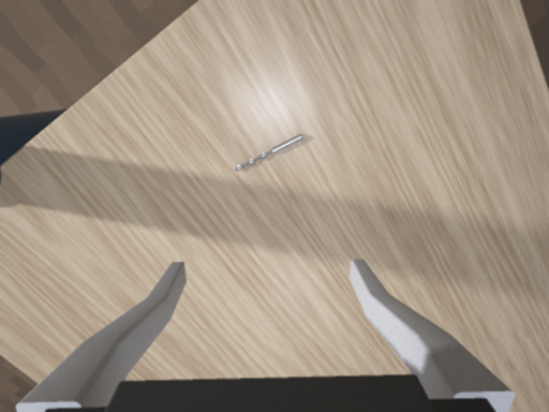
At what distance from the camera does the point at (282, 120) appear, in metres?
About 0.327 m from the camera.
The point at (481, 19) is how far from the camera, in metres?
Approximately 0.292 m.
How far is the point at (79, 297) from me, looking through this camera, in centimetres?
41.3 cm.
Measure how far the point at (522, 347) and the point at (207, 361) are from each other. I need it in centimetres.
Roughly 45.5 cm in a straight line.
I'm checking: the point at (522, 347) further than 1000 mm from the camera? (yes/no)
No
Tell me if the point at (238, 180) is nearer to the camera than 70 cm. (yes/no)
Yes
